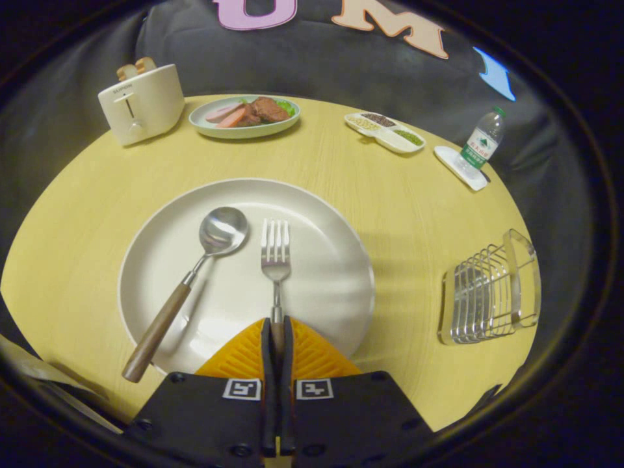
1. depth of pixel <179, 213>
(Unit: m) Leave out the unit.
0.186
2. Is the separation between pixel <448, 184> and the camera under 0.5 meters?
yes
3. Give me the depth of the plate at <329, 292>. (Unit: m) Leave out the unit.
0.185
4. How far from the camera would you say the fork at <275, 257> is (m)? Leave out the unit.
0.194
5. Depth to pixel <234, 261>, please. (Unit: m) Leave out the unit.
0.193
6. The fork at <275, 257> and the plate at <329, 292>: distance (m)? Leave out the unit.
0.062
